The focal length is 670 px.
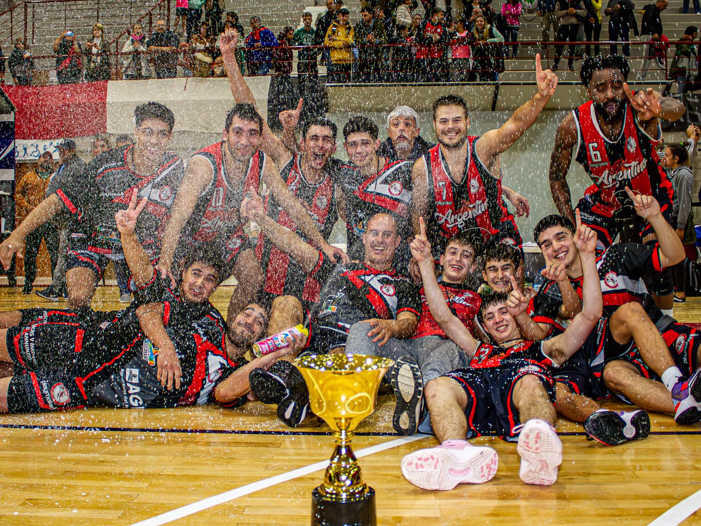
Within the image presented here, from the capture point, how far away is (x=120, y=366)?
3.32 meters

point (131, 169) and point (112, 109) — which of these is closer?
point (131, 169)

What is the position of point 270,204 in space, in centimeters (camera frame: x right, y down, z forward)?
(-52, -38, 432)

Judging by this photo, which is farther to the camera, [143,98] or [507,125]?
[143,98]

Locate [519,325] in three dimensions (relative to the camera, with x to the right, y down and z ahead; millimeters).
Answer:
(791, 293, 3152)

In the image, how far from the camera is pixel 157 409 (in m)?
3.40

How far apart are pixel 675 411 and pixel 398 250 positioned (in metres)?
1.73

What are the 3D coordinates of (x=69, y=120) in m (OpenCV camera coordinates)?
(-4.69, -2.39, 11.06)

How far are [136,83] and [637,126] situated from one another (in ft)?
30.8

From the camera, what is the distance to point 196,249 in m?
3.81

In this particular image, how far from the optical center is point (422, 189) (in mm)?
4121

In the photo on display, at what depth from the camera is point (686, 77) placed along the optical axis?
36.1ft

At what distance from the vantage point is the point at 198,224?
13.5 ft

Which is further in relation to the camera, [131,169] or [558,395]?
[131,169]

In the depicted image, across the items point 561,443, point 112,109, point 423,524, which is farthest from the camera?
point 112,109

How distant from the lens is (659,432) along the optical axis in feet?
9.55

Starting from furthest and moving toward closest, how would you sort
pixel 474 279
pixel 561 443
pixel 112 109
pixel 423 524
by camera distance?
pixel 112 109 → pixel 474 279 → pixel 561 443 → pixel 423 524

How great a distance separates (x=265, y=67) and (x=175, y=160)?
312 inches

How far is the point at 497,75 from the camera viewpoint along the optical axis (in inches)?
435

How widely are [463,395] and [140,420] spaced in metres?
1.54

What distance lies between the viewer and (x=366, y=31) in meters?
11.4

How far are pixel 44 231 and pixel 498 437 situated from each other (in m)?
7.40

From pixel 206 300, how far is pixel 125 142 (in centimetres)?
221
